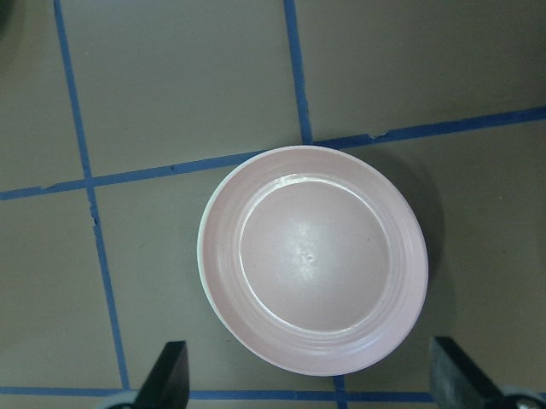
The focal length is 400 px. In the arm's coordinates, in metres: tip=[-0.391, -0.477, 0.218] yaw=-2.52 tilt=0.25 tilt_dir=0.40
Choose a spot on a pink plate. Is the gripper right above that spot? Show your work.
Pink plate: at (311, 251)
Spot straight below the gripper: (345, 254)
Error right in the image ~ -0.031 m
Error up in the image ~ 0.001 m
Image right, in the arm's axes = (cos(yaw), sin(yaw)) = (cos(-2.52), sin(-2.52)) = (-0.813, -0.582)
Image up, in the arm's axes = (-sin(yaw), cos(yaw)) = (0.582, -0.813)
Move = error right * image right + error up * image up = -0.031 * (-0.813, -0.582) + 0.001 * (0.582, -0.813) = (0.026, 0.017) m
New position = tip + move = (-0.391, -0.477) + (0.026, 0.017) = (-0.365, -0.460) m
Distance to move = sqrt(0.026**2 + 0.017**2) = 0.031 m
Lined up (within 0.02 m)? 0.031 >= 0.02, so no
